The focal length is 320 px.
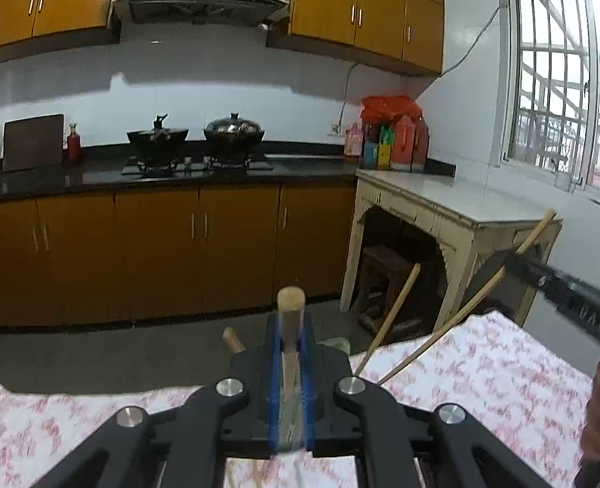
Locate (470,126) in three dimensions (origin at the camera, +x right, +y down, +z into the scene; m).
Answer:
(1.078, -0.737, 1.748)

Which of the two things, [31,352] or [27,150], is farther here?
[27,150]

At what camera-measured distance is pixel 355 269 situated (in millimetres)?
1758

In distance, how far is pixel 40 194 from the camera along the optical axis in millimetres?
1045

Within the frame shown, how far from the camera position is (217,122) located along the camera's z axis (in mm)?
1535

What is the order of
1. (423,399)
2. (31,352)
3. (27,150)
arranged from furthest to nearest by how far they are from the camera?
(27,150), (31,352), (423,399)

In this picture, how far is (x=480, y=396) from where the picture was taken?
49.8cm

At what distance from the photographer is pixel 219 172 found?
1.43 m

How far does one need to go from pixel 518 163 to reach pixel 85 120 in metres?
2.52

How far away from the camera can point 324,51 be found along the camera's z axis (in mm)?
1753

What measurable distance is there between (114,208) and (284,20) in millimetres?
1290

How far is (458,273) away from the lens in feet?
3.40

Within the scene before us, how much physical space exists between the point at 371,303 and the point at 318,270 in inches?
14.25

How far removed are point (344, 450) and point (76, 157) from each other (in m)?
1.96

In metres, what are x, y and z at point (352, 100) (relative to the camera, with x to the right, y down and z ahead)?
(0.369, -0.996, 2.087)

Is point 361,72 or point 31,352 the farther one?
point 361,72

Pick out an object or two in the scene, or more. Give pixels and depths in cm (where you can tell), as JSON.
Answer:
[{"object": "wooden chopstick", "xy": [291, 306]}, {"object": "cream side table", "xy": [449, 212], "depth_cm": 104.5}, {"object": "dark counter", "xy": [164, 175], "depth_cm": 130.4}]

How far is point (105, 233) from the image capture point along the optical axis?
4.084 ft
